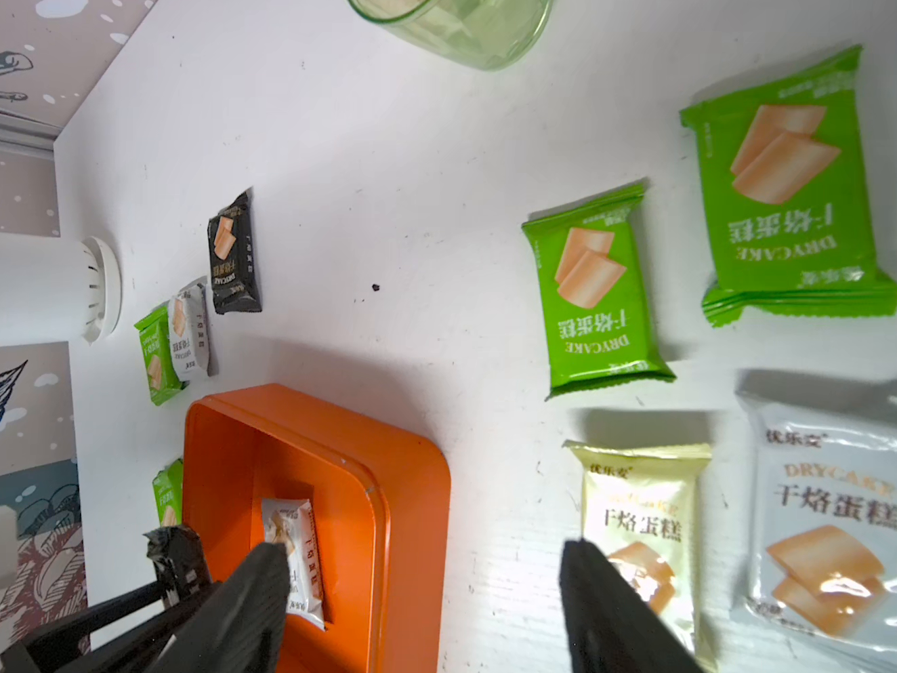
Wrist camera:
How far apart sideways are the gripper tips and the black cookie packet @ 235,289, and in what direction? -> 0.147 m left
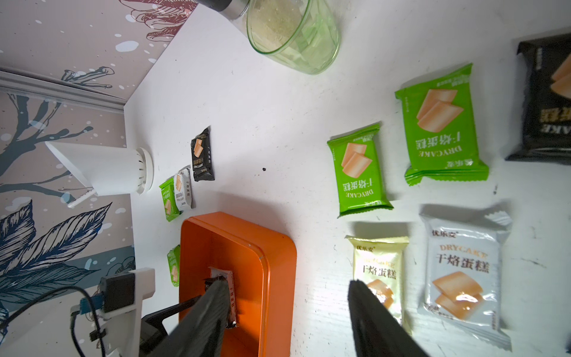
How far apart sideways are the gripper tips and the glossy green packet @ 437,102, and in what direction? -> 0.119 m right
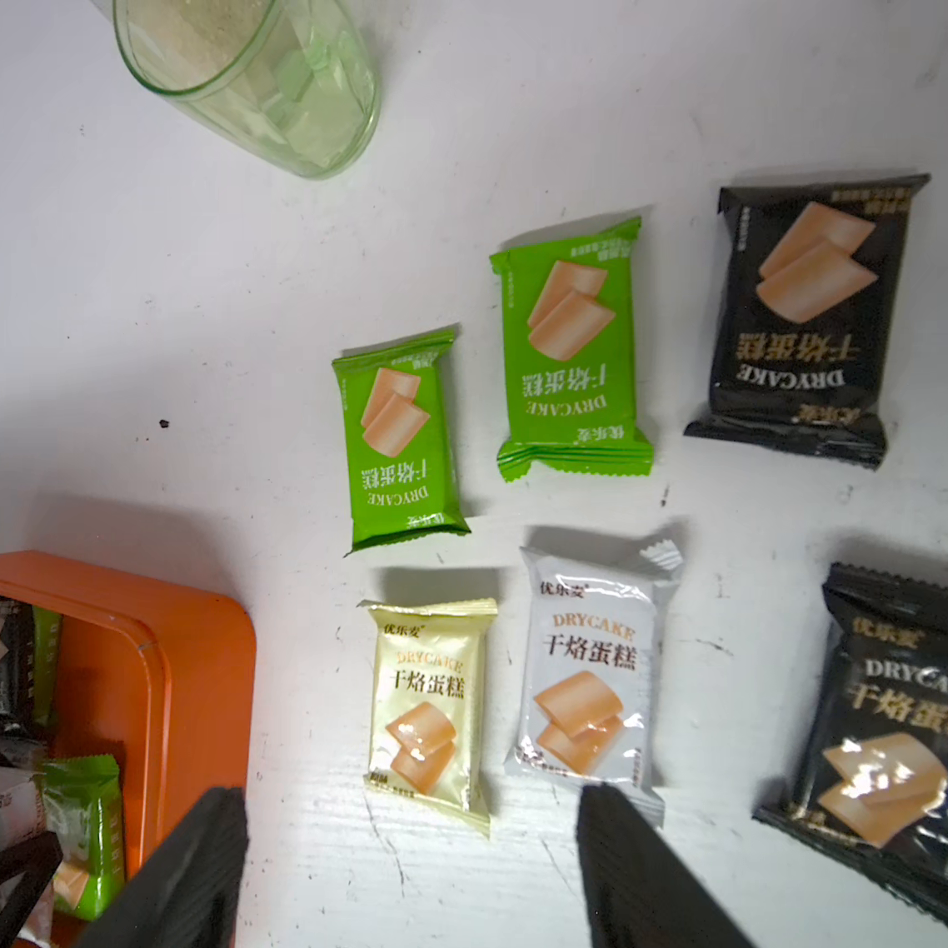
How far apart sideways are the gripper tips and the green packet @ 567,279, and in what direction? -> 0.056 m right
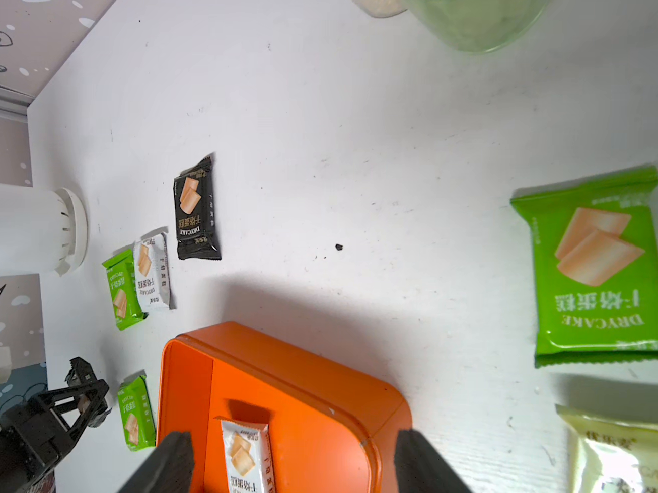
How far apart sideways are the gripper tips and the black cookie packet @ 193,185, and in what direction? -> 0.091 m left
